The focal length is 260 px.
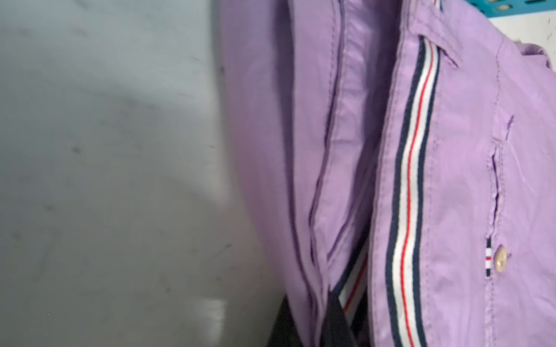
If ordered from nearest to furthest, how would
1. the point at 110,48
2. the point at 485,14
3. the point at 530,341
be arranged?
1. the point at 110,48
2. the point at 485,14
3. the point at 530,341

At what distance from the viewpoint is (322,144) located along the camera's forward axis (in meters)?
0.089

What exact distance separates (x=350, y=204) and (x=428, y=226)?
3.8 cm

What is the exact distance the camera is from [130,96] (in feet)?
0.237

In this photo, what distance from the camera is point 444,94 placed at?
107 millimetres

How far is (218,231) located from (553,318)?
10.34 inches

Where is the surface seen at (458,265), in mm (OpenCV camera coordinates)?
(84, 40, 113)

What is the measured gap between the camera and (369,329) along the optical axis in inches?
3.59

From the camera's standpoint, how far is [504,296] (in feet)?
0.479

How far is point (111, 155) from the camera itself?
72 millimetres

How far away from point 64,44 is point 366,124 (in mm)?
88

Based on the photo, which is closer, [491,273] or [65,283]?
[65,283]

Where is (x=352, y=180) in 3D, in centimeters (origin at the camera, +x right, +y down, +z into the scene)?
(2.7, 0.2, 9.3)

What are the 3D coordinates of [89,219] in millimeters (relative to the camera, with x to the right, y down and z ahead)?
(-45, 10, 71)

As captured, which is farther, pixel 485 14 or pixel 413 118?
pixel 485 14

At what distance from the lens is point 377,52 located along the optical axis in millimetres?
96

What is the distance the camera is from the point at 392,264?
0.088 metres

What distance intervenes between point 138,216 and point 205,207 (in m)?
0.017

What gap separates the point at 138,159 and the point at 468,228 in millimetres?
142

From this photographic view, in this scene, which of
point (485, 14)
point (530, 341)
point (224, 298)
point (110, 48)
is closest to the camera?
point (110, 48)

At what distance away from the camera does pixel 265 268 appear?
0.096 metres

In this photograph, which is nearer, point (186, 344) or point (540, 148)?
point (186, 344)

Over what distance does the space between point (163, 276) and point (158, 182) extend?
0.025m
